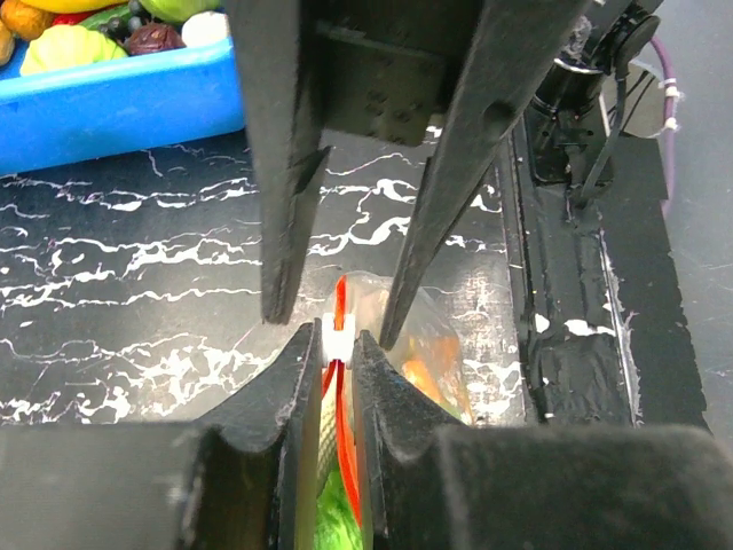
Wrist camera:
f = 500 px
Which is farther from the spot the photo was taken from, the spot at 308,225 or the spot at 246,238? The spot at 246,238.
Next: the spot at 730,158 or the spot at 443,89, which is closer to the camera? The spot at 443,89.
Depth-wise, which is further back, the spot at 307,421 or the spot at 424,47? The spot at 424,47.
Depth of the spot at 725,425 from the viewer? Approximately 0.373 m.
